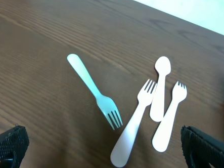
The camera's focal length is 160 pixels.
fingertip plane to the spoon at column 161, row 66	9.7 inches
